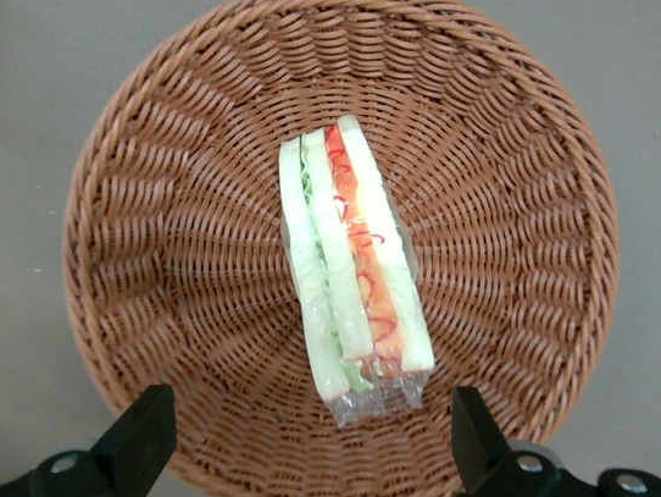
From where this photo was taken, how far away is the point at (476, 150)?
Roughly 281 mm.

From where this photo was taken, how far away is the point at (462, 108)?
Roughly 275 mm.

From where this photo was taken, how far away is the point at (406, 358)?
Roughly 181 mm.

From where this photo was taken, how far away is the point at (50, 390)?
Roughly 316 mm.

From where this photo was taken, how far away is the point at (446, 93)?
Roughly 272 mm.

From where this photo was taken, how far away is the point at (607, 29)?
Roughly 289 mm.

